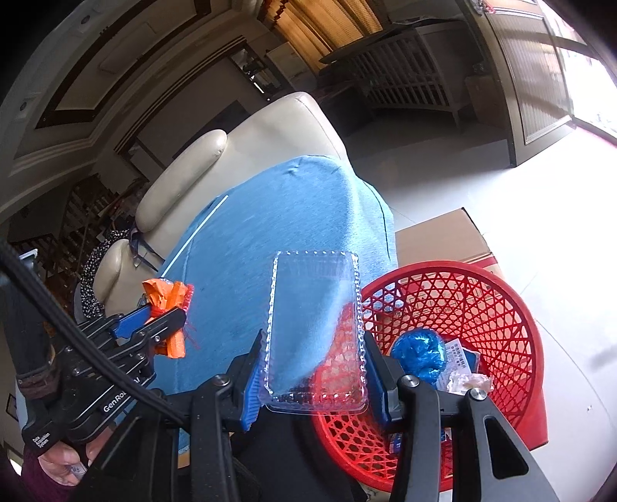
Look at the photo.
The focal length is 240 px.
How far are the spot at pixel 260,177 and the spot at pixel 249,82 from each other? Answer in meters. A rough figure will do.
About 4.5 meters

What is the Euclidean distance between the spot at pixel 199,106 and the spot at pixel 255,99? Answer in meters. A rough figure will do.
About 1.1 meters

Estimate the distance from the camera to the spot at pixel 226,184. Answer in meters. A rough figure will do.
About 0.9 meters

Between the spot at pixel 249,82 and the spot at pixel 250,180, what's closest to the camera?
The spot at pixel 250,180

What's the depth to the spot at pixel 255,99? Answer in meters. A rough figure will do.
About 3.7 meters

